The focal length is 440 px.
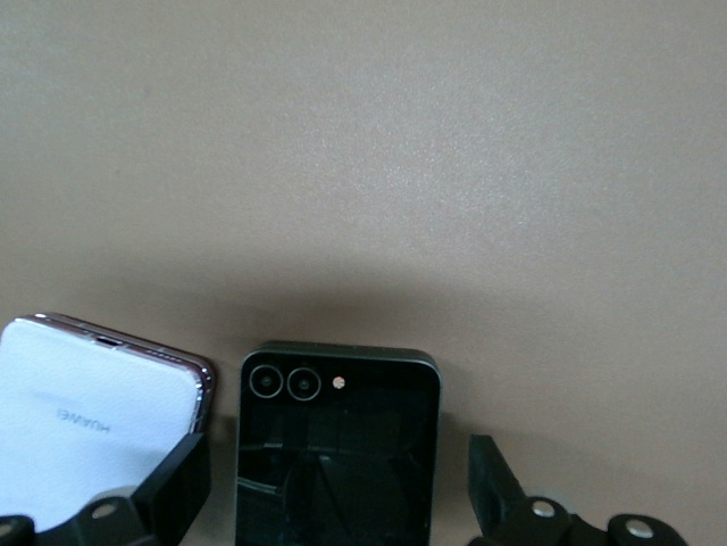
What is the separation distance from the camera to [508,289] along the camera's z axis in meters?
0.162

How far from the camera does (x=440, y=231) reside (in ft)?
0.526

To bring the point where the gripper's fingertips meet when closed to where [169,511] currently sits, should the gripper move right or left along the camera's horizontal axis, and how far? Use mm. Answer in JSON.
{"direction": "left", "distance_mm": 45}

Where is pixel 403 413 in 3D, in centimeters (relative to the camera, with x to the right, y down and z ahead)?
(1.3, 4.7, 15.2)

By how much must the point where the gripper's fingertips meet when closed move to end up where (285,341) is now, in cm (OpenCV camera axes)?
(-2.0, -3.8, 0.0)

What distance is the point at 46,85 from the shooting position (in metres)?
0.159

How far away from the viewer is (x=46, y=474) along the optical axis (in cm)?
15.9

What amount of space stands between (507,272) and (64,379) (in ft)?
0.537

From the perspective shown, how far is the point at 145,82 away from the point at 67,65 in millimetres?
29

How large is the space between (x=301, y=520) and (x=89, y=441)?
3.20 inches

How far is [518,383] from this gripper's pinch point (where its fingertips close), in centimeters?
7.1

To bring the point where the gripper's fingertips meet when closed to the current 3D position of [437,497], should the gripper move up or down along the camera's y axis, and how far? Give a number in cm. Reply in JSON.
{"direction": "down", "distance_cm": 2.3}

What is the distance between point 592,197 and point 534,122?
0.112 feet

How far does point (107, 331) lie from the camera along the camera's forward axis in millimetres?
165

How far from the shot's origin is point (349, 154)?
0.159m

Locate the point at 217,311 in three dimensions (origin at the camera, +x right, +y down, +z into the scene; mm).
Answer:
(-56, 12, 166)

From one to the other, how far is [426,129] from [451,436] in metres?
0.115

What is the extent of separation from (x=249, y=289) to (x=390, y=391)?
64mm

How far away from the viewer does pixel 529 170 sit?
0.157 meters

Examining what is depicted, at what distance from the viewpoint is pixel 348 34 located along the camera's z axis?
15.4 cm

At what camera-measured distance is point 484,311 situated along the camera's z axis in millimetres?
163

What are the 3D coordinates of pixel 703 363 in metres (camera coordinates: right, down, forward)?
(0.126, 0.032, 0.163)
